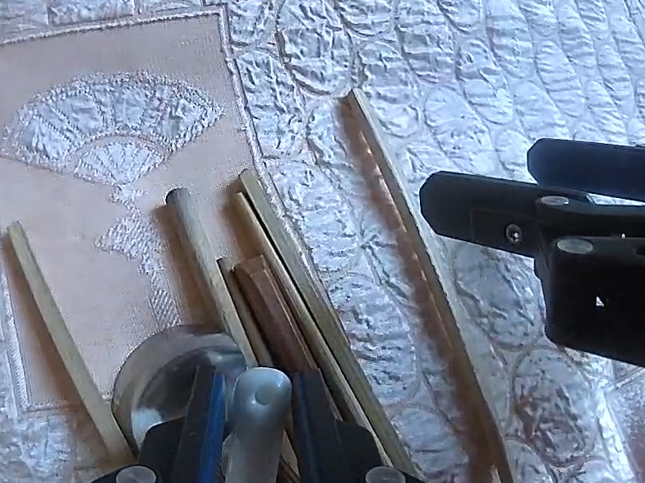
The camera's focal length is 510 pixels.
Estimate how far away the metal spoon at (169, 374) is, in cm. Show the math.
Physical size ≈ 4.1 cm
Endpoints: (114, 413), (226, 335)
Apparent size = √((226 − 114)² + (413 − 335)²) = 136 px
Depth = focal length × physical size ÷ apparent size = 510 × 4.1 ÷ 136 = 15.4 cm
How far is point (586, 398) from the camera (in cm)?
15.5
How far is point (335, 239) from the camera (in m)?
0.172
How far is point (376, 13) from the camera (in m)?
0.195
